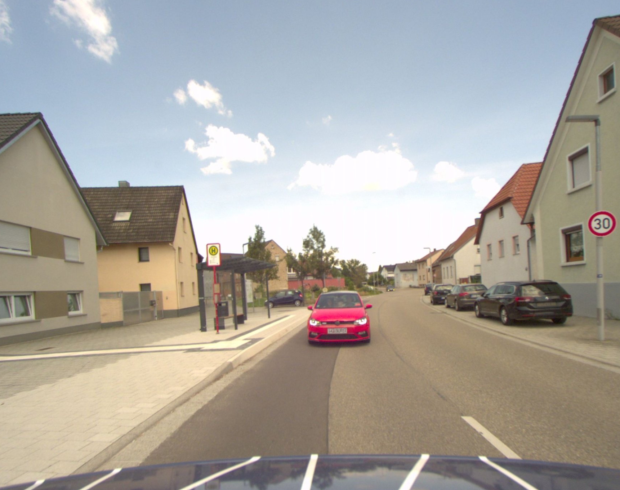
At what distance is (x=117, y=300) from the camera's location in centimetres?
1774

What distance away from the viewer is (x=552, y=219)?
14.0 metres

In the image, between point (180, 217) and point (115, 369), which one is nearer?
point (115, 369)

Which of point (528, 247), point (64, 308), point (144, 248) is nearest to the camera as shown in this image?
point (64, 308)

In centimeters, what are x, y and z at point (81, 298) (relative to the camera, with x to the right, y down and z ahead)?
(-1101, 266, 1576)

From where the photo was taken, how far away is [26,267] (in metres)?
12.8

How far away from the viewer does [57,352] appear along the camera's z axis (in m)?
10.4

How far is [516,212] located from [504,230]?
167 cm

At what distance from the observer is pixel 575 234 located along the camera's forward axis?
13053 millimetres

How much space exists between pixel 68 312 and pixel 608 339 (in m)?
19.5

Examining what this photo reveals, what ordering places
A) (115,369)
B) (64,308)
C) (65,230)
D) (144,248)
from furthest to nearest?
(144,248) > (65,230) > (64,308) > (115,369)

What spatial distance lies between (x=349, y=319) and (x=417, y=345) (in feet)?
6.21

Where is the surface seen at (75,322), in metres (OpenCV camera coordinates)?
(-10.81, 3.65, 14.90)

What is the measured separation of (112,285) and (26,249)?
10.7m

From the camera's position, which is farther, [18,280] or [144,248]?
[144,248]

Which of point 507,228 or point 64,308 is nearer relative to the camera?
point 64,308

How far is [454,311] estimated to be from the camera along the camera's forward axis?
17.2m

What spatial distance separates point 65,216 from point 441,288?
21827mm

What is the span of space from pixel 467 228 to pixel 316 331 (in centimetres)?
4952

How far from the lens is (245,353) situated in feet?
24.3

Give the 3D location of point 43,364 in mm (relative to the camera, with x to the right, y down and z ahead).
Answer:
(-6938, 3130, 8290)

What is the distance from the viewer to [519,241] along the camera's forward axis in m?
20.1

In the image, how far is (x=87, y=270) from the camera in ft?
53.5
